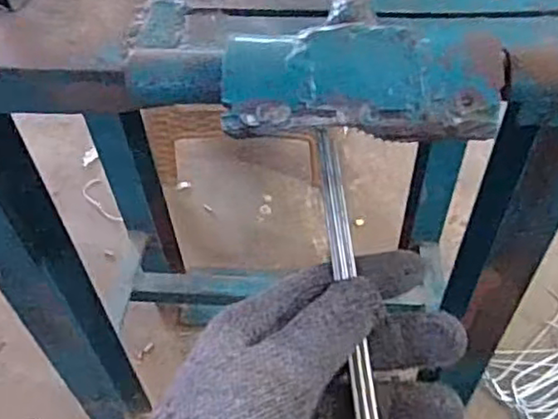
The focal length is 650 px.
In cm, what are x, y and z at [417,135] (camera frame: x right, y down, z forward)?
(5.7, -3.1, 26.4)

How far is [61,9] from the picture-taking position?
0.346m

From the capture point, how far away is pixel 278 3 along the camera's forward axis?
12.82 inches

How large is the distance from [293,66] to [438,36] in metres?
0.062

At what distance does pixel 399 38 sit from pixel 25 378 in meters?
0.870

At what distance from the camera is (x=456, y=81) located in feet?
0.845

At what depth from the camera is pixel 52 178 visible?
1.096m

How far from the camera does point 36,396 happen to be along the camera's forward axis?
0.964 metres

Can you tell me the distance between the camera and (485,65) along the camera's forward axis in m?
0.259

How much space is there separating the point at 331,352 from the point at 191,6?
0.188 meters

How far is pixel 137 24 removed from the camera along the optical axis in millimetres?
334

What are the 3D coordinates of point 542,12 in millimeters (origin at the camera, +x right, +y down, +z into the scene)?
(134, -100, 314)

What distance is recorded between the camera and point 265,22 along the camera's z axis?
1.036 feet

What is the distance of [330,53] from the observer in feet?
0.862

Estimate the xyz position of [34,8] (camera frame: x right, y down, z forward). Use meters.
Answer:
(-0.133, -0.110, 0.347)
